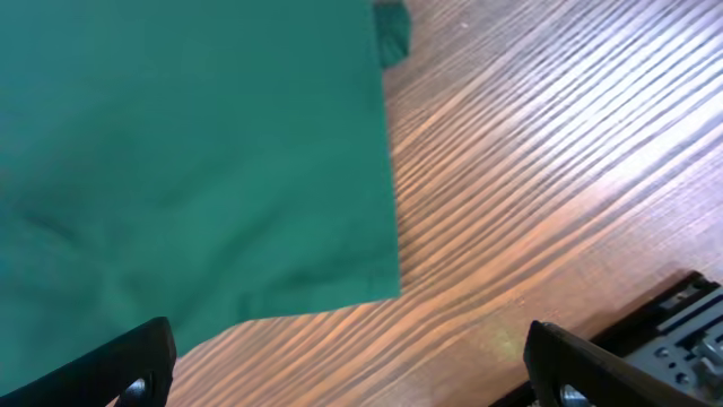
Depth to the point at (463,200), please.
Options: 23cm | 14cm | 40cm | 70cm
23cm
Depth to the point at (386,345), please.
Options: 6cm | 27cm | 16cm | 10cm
27cm
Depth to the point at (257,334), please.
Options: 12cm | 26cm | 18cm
26cm
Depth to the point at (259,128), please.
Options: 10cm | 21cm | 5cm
21cm
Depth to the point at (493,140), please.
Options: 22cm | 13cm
22cm
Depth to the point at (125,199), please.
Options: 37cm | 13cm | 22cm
22cm
